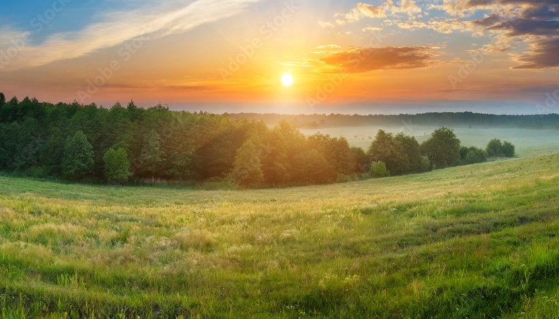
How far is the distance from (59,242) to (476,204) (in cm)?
1537

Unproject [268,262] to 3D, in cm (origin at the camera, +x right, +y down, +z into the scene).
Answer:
(-24, 249, 846)

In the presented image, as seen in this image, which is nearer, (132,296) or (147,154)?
(132,296)

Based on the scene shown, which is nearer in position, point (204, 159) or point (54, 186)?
point (54, 186)

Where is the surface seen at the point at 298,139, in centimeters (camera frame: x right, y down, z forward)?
(431, -439, 7639)

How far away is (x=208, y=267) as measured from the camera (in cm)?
834

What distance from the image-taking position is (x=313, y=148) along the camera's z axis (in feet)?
253

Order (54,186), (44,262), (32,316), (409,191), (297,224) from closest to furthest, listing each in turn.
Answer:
(32,316) < (44,262) < (297,224) < (409,191) < (54,186)

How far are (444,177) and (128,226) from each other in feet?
140

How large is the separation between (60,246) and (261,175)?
53.6 metres

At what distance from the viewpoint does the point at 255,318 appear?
541 cm

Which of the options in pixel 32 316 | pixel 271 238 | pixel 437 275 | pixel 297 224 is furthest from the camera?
pixel 297 224

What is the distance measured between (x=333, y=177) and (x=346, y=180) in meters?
2.83

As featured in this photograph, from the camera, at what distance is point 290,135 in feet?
251

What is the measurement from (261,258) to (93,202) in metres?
22.7

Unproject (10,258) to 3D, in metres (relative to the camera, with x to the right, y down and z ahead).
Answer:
(-5.94, 2.18, 8.07)

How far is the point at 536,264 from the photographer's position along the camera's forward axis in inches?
246

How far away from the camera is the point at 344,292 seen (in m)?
6.16

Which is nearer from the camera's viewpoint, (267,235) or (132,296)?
(132,296)

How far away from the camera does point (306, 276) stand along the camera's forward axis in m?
7.17

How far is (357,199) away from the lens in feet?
79.9

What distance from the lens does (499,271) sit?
20.9ft

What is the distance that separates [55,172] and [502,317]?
7436cm
